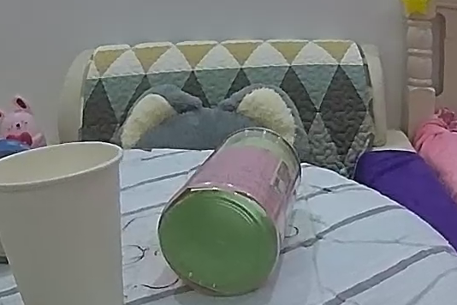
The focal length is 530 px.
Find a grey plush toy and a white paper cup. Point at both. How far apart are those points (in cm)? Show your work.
Grey plush toy: pixel (172, 117), depth ≈ 107.3 cm
White paper cup: pixel (53, 199), depth ≈ 22.9 cm
Difference in the image plane ≈ 21.8 cm
Depth difference = 107.3 - 22.9 = 84.4 cm
Distance = √(difference in the image plane² + depth difference²) = √(21.8² + 84.4²) = 87.2 cm
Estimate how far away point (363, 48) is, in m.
1.145
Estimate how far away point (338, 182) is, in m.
0.451
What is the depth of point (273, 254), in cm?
28.0
